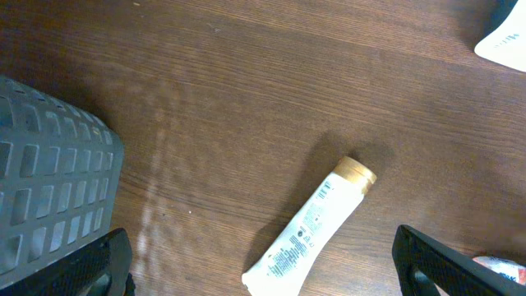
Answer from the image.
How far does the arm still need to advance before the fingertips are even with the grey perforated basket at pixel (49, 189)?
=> Approximately 4.7in.
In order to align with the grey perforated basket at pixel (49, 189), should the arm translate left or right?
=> Left.
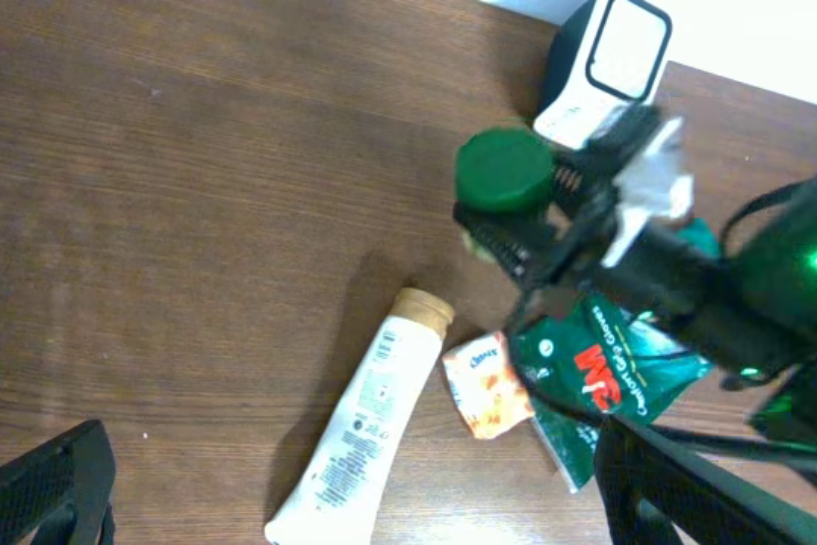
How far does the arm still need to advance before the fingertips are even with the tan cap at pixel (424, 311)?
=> Approximately 9.8in.
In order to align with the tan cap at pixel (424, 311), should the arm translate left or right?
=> Right.
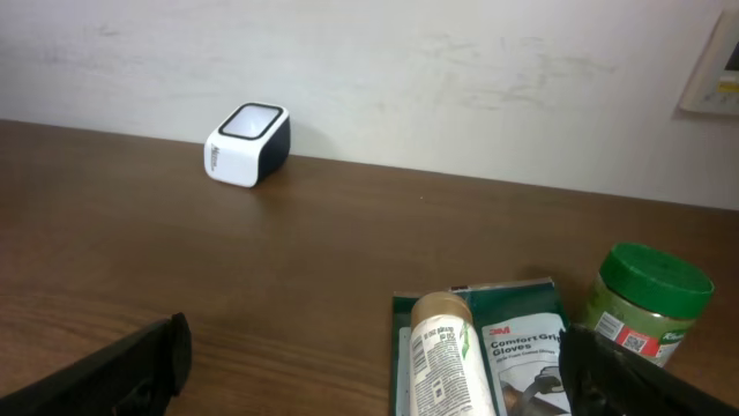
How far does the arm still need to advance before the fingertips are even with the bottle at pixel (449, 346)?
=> Approximately 4.4in.
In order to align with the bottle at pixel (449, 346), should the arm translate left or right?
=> Right.
